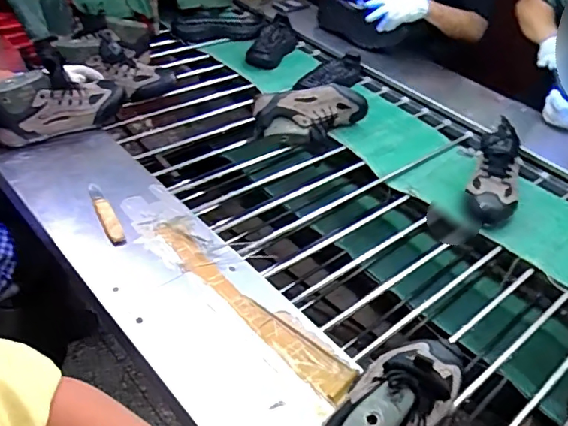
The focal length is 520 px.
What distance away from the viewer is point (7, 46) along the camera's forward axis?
138.2cm

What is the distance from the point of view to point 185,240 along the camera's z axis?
886 millimetres

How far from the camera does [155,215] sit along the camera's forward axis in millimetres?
924

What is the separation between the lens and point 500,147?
110.1 cm

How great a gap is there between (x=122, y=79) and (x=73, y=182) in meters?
0.396

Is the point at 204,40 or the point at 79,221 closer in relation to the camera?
the point at 79,221

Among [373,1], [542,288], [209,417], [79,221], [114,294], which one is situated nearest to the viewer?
[209,417]

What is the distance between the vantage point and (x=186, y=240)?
88.5cm

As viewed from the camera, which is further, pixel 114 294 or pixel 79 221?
pixel 79 221

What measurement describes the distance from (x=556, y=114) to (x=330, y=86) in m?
0.572

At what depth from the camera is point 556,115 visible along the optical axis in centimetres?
131.5

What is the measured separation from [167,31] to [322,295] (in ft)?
3.057

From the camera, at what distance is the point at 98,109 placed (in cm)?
109.2

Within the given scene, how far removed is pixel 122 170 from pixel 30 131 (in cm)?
20.2

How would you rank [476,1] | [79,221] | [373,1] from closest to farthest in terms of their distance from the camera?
[79,221] < [373,1] < [476,1]

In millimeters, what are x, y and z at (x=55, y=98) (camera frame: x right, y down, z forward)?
(-470, -234, 1034)

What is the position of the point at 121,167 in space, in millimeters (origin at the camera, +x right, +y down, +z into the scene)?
(-334, -94, 1041)

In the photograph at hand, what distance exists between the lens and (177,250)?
86.5cm

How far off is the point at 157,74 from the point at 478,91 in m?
0.994

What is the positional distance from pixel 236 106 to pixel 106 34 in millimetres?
377

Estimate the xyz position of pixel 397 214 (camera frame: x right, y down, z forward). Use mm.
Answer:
(313, 5, 1446)

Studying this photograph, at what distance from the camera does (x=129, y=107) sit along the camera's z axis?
1.267 meters
